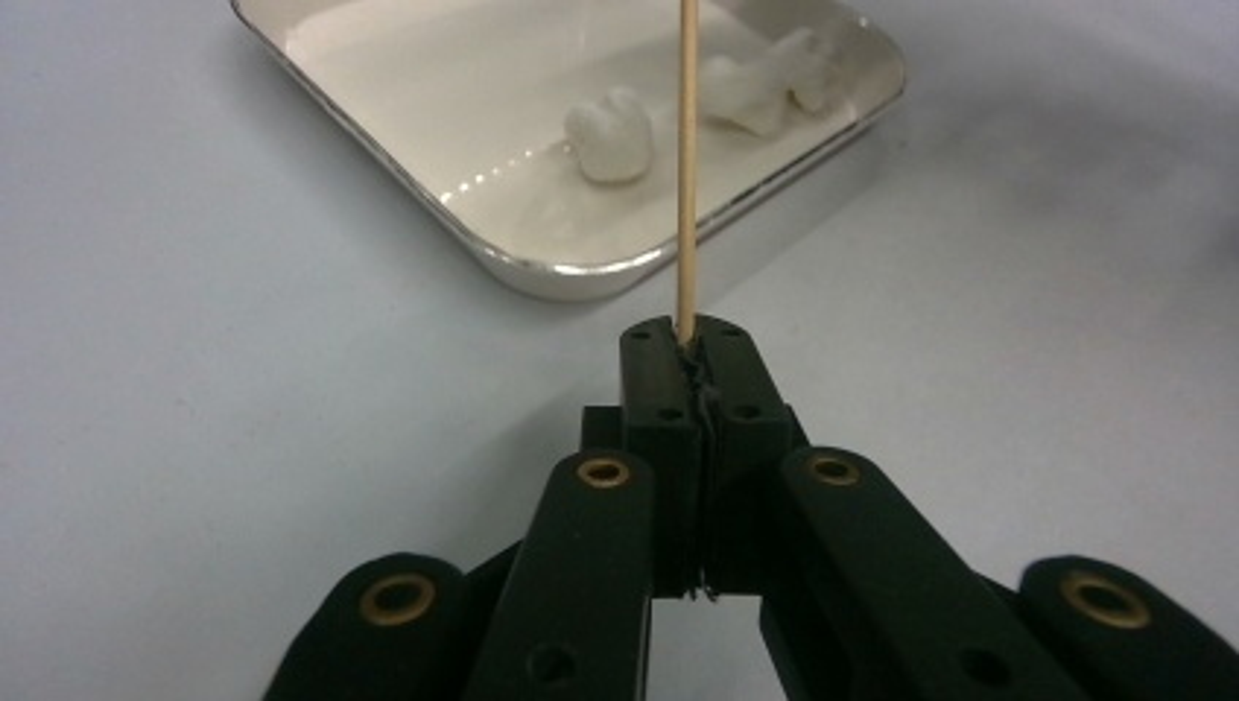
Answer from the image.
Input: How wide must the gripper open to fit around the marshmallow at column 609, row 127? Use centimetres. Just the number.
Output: 2
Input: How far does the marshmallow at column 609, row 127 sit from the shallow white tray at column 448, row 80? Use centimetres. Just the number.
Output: 6
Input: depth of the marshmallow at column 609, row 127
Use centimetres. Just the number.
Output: 16
